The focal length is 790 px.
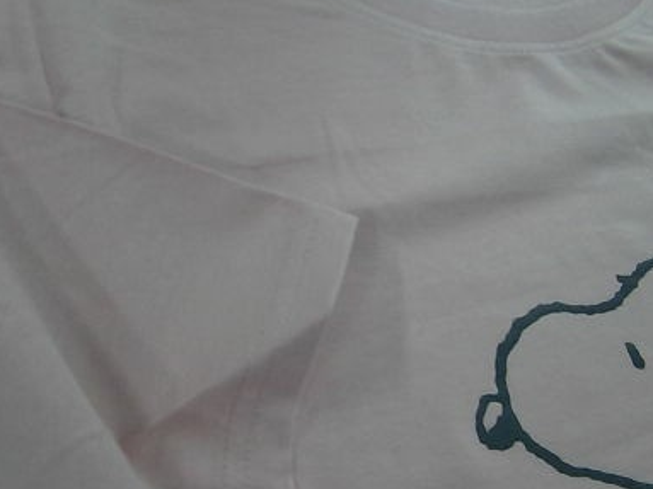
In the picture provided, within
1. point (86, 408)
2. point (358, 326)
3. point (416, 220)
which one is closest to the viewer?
point (86, 408)

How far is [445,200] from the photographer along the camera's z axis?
0.259 metres

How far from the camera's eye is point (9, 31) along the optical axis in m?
0.246

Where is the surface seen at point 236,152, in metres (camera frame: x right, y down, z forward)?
(-0.028, -0.029, 0.248)

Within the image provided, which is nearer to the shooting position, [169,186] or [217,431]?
[217,431]

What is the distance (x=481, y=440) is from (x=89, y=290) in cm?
11.8

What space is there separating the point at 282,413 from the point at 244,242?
0.052m

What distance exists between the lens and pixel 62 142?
9.21 inches

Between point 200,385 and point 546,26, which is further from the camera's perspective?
point 546,26

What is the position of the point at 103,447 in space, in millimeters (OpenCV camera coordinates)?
(-57, 52, 199)

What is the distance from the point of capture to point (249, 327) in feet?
0.732

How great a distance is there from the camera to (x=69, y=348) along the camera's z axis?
0.683 feet

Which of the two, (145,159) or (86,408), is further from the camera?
(145,159)

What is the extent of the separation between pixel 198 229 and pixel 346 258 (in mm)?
45

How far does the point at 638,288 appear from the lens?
0.263m

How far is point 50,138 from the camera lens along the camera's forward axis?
233mm

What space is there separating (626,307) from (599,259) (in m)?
0.018

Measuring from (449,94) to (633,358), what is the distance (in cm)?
10.7

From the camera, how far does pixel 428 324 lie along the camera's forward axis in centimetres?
23.8

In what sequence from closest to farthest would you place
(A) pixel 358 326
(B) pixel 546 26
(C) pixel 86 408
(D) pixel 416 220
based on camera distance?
1. (C) pixel 86 408
2. (A) pixel 358 326
3. (D) pixel 416 220
4. (B) pixel 546 26

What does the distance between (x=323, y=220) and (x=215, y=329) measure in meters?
0.049

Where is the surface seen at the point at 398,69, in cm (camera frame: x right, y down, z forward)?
(2.5, -6.1, 27.8)

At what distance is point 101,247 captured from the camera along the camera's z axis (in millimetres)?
223
